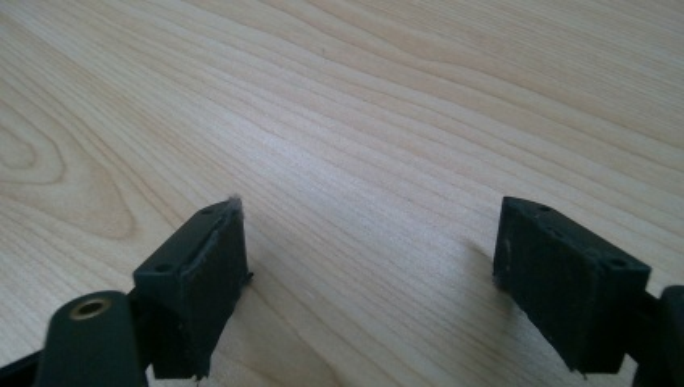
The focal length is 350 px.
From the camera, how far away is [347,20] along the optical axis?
170mm

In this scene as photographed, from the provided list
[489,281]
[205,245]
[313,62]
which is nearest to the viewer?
[205,245]

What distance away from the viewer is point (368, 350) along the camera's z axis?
0.319 feet

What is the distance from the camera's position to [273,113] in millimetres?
140

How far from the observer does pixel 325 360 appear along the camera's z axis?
0.096 meters

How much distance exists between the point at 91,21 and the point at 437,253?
19.0 cm

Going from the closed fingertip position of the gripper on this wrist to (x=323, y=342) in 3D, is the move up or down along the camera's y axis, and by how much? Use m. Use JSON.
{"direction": "down", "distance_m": 0.035}

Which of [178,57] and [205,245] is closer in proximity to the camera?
[205,245]

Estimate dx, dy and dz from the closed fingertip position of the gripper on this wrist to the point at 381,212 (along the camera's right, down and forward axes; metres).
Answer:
(0.005, 0.000, 0.006)

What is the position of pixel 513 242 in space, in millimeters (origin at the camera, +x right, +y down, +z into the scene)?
(41, 12, 83)

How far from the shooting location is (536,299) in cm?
7.5

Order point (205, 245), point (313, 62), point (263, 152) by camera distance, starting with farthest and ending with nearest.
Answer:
point (313, 62) > point (263, 152) > point (205, 245)

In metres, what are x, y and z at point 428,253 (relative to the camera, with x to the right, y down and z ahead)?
(0.028, 0.019, 0.111)

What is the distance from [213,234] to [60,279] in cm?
7.0

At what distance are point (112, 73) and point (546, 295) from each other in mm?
177

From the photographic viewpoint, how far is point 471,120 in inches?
5.47

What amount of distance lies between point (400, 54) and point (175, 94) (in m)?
0.099

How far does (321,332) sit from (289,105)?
0.288 ft

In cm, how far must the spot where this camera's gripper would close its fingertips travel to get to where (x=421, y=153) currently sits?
3.5

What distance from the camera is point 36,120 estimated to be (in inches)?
5.39

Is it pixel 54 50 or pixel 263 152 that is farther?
pixel 54 50

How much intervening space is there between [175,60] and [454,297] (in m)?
0.149

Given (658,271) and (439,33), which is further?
(439,33)

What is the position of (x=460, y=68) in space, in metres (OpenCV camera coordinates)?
(0.052, -0.055, 0.153)

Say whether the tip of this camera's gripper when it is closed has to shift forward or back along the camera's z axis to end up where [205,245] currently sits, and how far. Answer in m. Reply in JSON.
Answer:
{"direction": "back", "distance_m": 0.043}

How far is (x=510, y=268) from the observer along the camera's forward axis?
0.085m

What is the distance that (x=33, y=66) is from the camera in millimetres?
152
